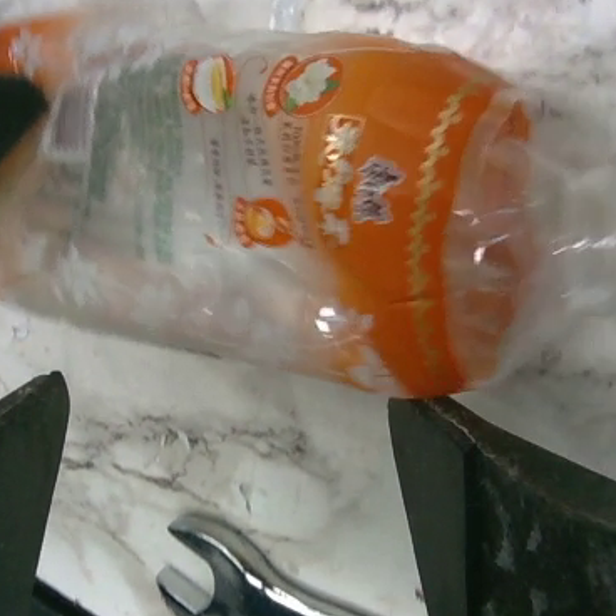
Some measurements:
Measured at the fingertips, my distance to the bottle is 0.056 m.
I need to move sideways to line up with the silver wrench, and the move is 0.007 m right.
